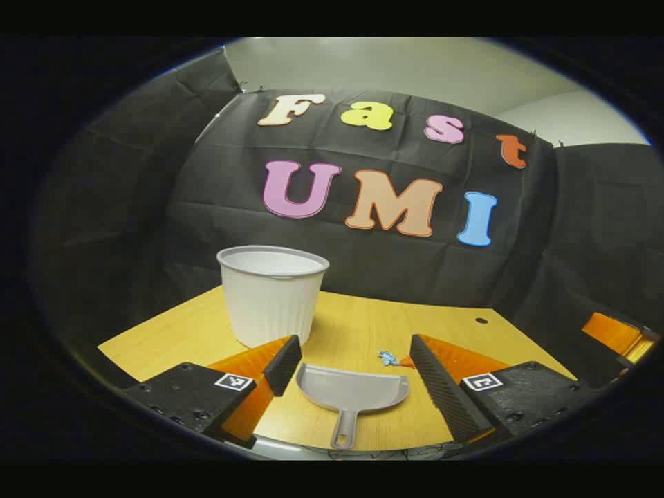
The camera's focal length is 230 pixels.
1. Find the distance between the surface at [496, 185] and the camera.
about 24.4 inches
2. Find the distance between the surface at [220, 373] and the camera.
about 2.8 inches
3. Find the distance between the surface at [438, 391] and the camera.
about 2.8 inches
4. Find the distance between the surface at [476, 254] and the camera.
about 26.6 inches
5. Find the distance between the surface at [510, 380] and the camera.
about 1.8 inches
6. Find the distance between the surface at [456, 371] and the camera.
about 2.9 inches
